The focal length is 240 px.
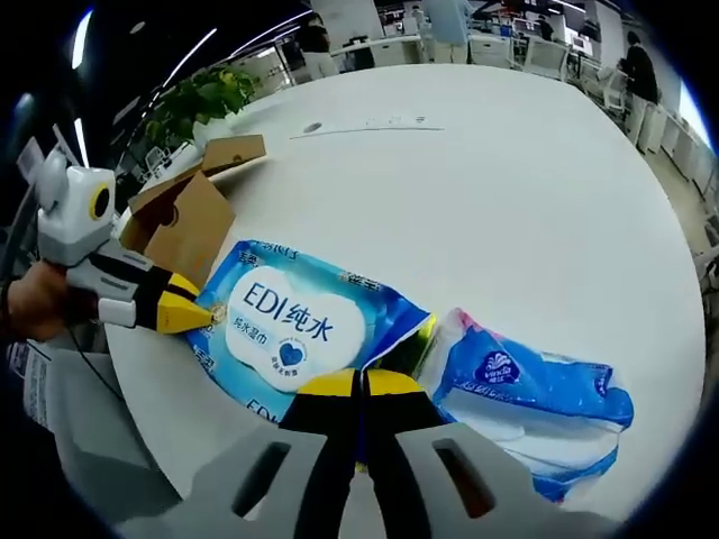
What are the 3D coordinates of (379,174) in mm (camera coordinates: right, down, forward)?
(21, -105, 258)

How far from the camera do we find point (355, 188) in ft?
0.838

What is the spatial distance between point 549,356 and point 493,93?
50.4 cm

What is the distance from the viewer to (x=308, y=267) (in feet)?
0.529

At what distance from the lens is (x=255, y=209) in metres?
0.294

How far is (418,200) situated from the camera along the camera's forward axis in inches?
8.62

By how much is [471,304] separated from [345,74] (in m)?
0.964

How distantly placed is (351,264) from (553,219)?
0.197 meters

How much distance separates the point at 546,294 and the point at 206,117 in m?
0.798

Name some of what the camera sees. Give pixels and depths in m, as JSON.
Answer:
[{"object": "box", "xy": [185, 219], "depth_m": 0.215}, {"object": "pack", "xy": [294, 326], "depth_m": 0.141}, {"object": "potted plant", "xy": [202, 101], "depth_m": 0.435}]

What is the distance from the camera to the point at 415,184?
0.764 feet

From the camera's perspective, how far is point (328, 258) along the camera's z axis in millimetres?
210

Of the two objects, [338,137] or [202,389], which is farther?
[338,137]

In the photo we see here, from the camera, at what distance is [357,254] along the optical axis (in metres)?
0.204

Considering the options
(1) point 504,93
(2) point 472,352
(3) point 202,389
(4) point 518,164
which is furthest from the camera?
(1) point 504,93

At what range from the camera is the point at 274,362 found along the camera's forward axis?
0.132 metres

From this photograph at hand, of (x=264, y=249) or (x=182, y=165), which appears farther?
(x=182, y=165)

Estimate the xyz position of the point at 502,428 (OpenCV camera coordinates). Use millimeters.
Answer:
(55, 63, 63)
